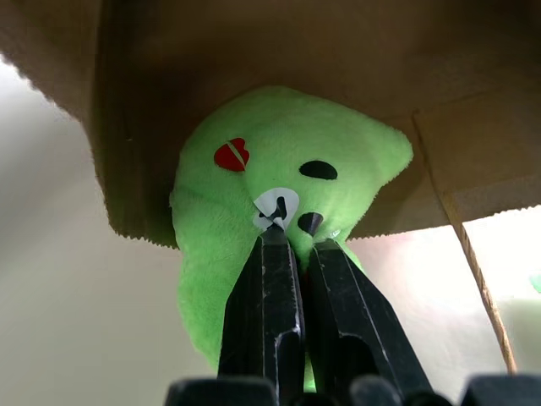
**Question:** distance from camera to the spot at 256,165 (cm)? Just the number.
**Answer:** 10

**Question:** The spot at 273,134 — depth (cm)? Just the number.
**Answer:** 10

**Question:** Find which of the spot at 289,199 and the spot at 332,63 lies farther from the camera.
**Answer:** spot at 332,63

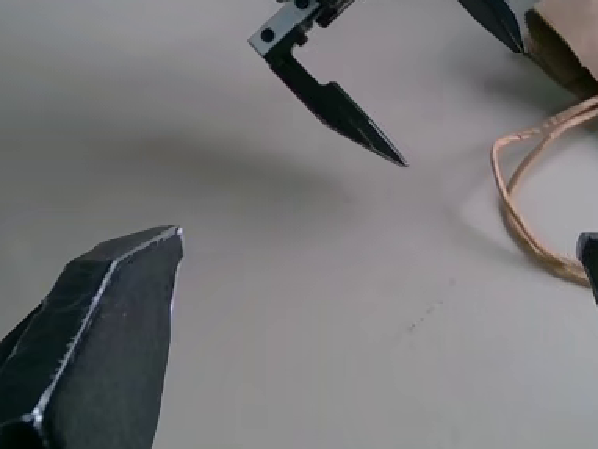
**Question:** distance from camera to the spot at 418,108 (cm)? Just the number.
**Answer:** 31

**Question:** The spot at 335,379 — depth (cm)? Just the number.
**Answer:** 23

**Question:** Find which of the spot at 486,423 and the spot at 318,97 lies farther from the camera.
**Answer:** spot at 318,97

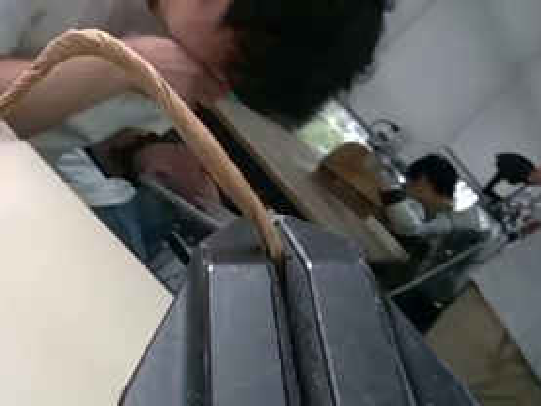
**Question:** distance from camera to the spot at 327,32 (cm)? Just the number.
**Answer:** 80

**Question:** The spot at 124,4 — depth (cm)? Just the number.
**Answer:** 89

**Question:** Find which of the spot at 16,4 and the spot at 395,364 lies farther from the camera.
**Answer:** spot at 16,4

